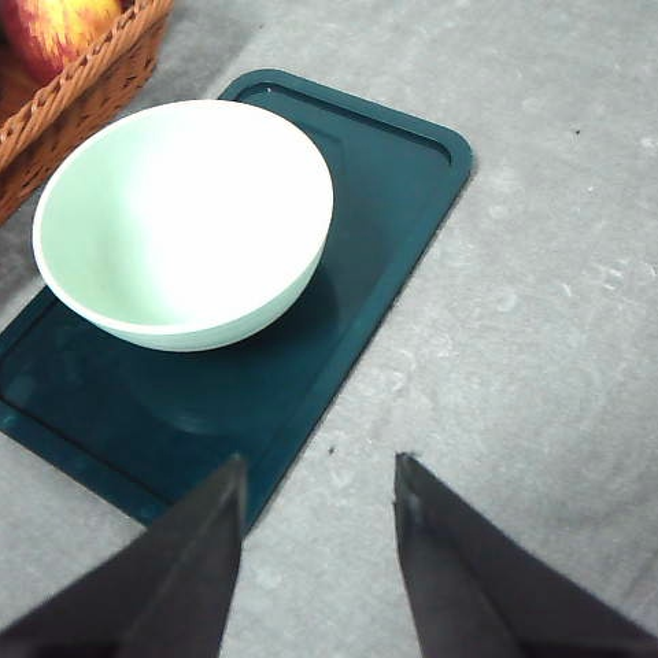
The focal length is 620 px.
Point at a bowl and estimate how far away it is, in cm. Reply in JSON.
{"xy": [183, 225], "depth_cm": 32.6}
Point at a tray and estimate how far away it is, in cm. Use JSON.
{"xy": [136, 421], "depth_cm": 29.1}
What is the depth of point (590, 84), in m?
0.381
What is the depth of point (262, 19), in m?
0.433
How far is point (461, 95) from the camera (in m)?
0.385
